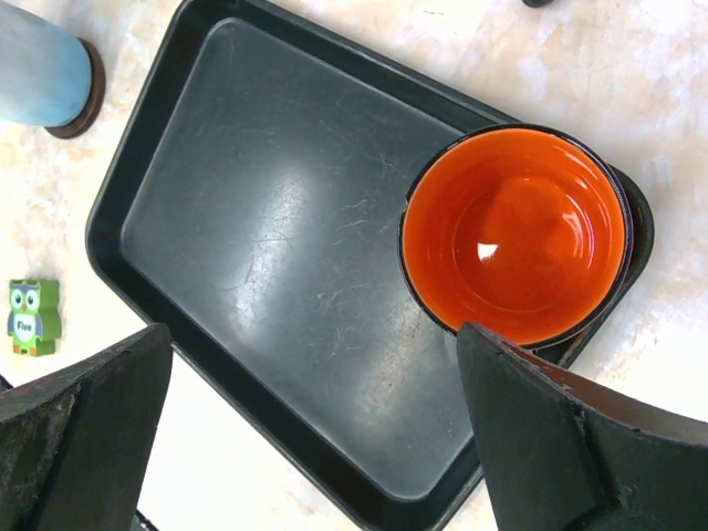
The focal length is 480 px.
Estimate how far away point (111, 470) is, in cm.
10.4
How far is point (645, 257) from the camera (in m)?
0.220
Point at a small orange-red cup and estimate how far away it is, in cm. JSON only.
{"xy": [517, 232], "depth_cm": 25.9}
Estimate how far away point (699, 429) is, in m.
0.070
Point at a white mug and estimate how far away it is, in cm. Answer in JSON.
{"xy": [4, 63], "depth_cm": 34.3}
